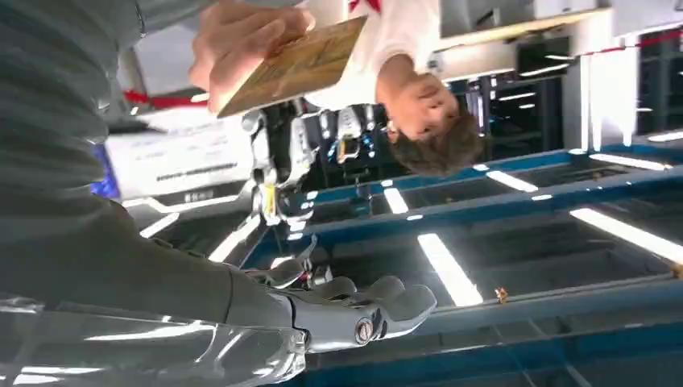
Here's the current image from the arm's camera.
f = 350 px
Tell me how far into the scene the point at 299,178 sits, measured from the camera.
2.09 m
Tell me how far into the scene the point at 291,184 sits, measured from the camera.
2.15 m
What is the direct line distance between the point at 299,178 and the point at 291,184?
0.08 m
